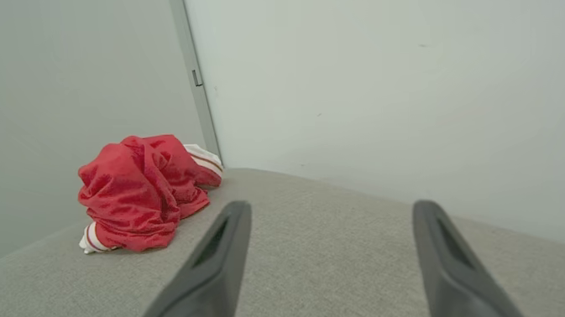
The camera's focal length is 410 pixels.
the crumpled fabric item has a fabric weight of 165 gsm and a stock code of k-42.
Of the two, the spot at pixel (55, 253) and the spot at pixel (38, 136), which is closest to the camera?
The spot at pixel (55, 253), by the look of it.
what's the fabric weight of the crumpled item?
its fabric weight is 165 gsm.
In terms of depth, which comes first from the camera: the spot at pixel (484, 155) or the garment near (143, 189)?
Looks like the garment near (143, 189).
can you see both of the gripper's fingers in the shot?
yes, both are visible
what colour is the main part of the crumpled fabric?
red
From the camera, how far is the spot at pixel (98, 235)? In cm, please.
It's about 43.5 centimeters away.
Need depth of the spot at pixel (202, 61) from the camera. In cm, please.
Looks like 93.8 centimeters.
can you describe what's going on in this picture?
a crumpled red piece of clothing with striped white trim is lying on a speckled grey surface, over on the left. plain pale walls or panels stand behind it, and two blurry grey gripper fingers stick up from the bottom of the view.
